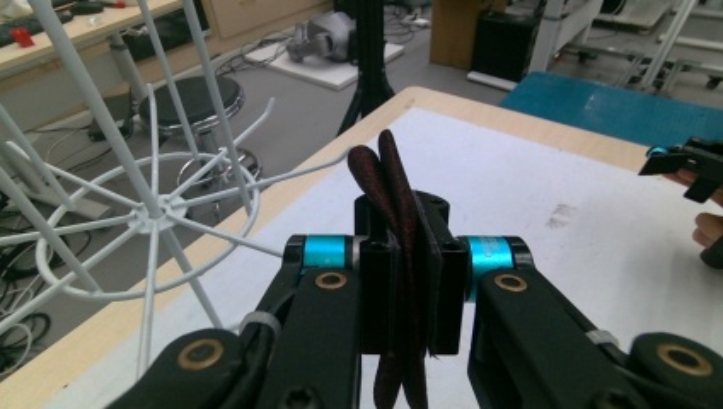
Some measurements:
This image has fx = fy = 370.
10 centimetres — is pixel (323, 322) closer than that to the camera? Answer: Yes.
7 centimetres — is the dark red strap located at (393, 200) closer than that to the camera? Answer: No.
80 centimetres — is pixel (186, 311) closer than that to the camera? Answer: Yes.
